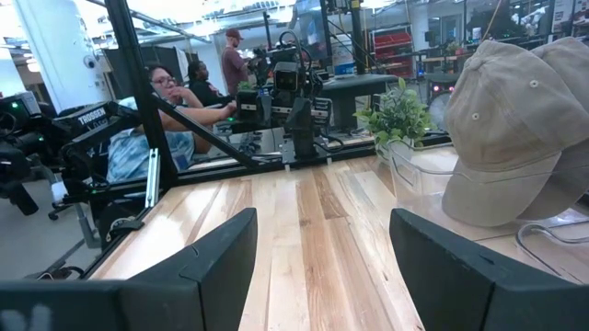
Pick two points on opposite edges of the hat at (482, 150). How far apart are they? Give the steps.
True size: about 20.7 cm
Endpoints: (443, 195), (553, 70)
Size in pixels = sqrt((553 - 443)^2 + (195 - 70)^2) = 167 px
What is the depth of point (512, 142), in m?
0.343
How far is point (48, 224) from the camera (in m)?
2.841
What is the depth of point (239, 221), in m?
0.093
